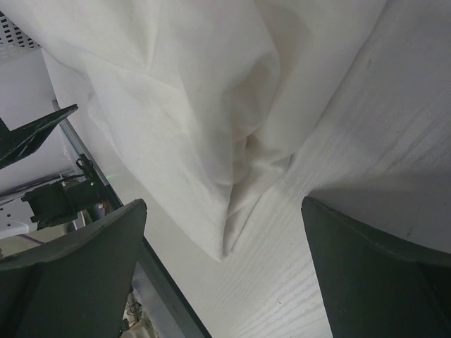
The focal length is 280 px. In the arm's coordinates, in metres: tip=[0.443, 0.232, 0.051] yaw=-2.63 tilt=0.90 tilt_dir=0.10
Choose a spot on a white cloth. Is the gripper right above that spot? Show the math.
White cloth: pixel (212, 88)
Going straight down, the gripper lands at: (263, 183)
Offset right in the image ~ 0.006 m (measured parallel to the ground, though from here the point appears left of the landing spot)
Offset up in the image ~ 0.066 m
Image right, in the arm's axes = (cos(yaw), sin(yaw)) = (cos(-2.63), sin(-2.63)) = (-0.872, -0.490)
Image up, in the arm's axes = (-sin(yaw), cos(yaw)) = (0.490, -0.872)
Move = offset right * image right + offset up * image up = 0.006 * (-0.872, -0.490) + 0.066 * (0.490, -0.872) = (0.027, -0.060) m
Goal = tip + move = (0.443, 0.232) + (0.027, -0.060) = (0.470, 0.172) m
Distance to move = sqrt(0.027**2 + (-0.060)**2) = 0.066 m
Lined up (within 0.02 m)? 0.066 >= 0.02, so no
